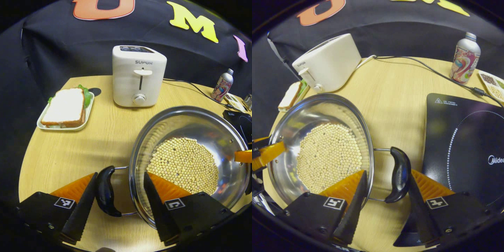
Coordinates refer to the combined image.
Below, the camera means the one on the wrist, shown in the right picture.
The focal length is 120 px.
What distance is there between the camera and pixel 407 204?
0.482 ft

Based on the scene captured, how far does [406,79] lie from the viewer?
297 mm

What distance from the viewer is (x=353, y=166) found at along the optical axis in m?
0.186

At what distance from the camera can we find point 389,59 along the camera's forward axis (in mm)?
380

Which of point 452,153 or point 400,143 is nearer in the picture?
point 452,153

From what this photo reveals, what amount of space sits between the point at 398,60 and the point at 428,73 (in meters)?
0.145

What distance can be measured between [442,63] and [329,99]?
40.9cm

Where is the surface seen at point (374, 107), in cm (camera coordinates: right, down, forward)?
(-1.0, -5.1, 26.8)

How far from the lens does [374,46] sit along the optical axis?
15.79 inches

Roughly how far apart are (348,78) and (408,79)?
20.1 cm

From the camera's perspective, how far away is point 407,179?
0.114 meters

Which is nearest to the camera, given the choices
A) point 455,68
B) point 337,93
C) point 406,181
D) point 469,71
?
point 406,181

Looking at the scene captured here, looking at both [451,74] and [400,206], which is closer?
[400,206]

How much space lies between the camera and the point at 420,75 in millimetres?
295

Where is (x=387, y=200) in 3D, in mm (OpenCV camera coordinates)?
(9, 101, 107)

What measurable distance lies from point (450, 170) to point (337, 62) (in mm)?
376

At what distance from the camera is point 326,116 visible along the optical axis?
0.218 m

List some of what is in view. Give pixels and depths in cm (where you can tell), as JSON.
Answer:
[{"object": "patterned bottle", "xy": [465, 57], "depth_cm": 16.0}, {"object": "black cord", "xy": [440, 75]}, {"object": "small divided dish", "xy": [496, 87]}, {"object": "induction cooktop", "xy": [475, 150], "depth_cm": 12.4}]
